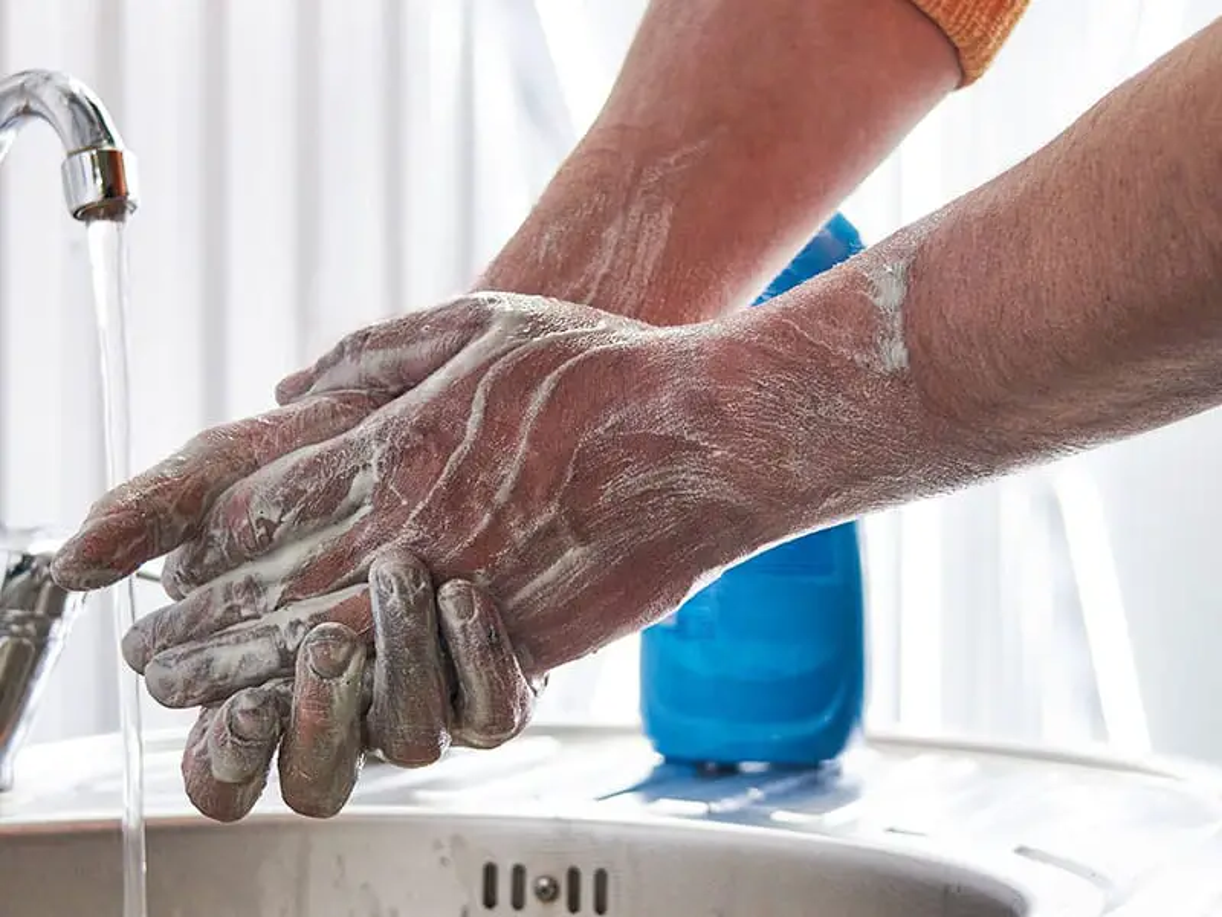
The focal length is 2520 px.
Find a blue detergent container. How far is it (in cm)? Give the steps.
Position in the image: (764, 631)
Edge pixels: (737, 764), (851, 228)
Size in the image = sqrt((851 - 737)^2 + (764 - 228)^2) = 548 px
Real size: about 19.0 cm
Distance = focal length * real size / size in the image = 2520 * 19.0 / 548 = 87.4 cm
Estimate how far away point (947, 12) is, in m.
0.835
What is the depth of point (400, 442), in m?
0.667
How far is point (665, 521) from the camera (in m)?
0.656
